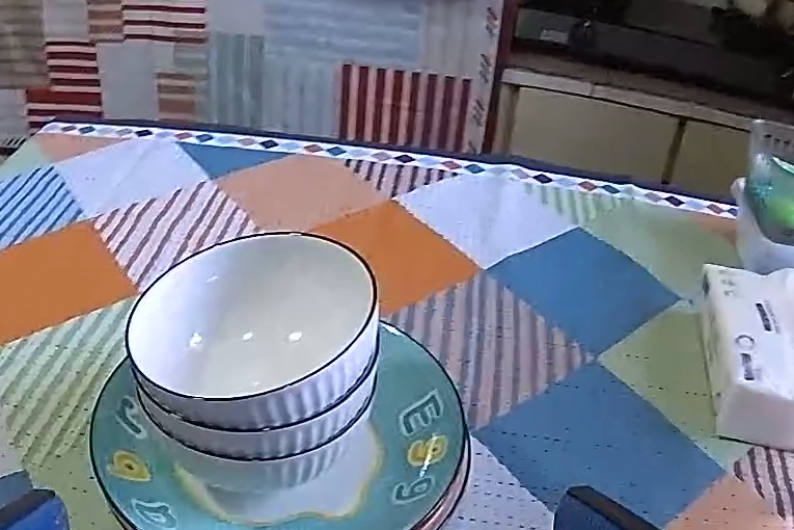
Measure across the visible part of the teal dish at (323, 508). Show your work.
Physical size ≈ 18.8 cm
Edge pixels: (100, 484), (465, 433)
Size in pixels = sqrt((465 - 100)^2 + (484 - 433)^2) = 369 px
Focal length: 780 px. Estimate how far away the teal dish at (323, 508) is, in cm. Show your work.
Distance from the camera = focal length * physical size / size in pixels = 780 * 18.8 / 369 = 39.7 cm
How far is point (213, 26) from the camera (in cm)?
140.9
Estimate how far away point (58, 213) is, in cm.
65.5
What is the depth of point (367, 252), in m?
0.607
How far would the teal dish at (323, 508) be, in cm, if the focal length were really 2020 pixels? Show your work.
Distance from the camera = focal length * physical size / size in pixels = 2020 * 18.8 / 369 = 102.9 cm
